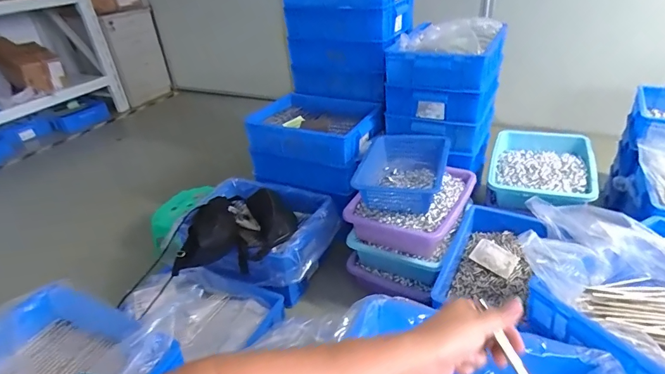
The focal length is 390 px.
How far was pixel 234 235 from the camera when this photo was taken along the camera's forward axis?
1.152m

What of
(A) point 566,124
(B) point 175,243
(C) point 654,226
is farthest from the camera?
(A) point 566,124

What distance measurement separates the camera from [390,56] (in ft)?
3.821

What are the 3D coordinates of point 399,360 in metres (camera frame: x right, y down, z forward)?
(0.065, 0.168, 0.376)

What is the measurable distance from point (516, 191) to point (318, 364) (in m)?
0.997

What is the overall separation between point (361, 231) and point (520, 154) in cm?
65.5

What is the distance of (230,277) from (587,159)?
1175 mm

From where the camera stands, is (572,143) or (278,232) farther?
(572,143)

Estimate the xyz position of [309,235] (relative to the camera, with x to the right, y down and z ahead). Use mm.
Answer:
(-68, 142, 1145)

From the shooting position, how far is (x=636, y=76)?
1.748 metres

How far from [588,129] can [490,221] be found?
1.177 metres

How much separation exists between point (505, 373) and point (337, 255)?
2.578 ft

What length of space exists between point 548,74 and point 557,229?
1.441 metres

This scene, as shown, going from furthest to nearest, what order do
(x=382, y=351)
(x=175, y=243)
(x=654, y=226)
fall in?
(x=175, y=243)
(x=654, y=226)
(x=382, y=351)

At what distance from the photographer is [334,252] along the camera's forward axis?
4.660 feet

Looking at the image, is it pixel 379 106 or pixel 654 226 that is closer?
pixel 654 226

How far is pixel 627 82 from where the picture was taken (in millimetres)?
1782

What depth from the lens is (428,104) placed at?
3.949ft

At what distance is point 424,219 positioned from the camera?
1022 mm

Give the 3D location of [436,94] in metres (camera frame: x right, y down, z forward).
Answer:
(0.316, -0.282, 1.184)

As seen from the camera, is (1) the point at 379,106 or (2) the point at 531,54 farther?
(2) the point at 531,54

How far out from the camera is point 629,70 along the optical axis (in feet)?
5.793

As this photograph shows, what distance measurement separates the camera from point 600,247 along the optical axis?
2.735 ft
